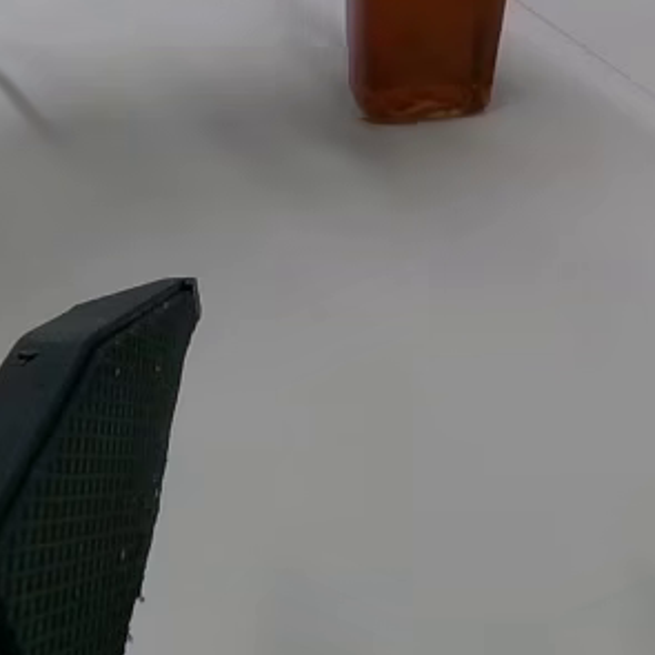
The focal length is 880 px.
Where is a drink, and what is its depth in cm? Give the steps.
Pixel: (425, 36)
Opposite edges: (349, 53), (501, 37)
Apparent size = √((501 - 349)² + (53 - 37)²) = 153 px
Real size ≈ 5.8 cm
Distance = focal length × real size / apparent size = 880 × 5.8 / 153 = 33.4 cm
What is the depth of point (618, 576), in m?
0.20
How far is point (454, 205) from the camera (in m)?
0.30
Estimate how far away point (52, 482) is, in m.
0.07
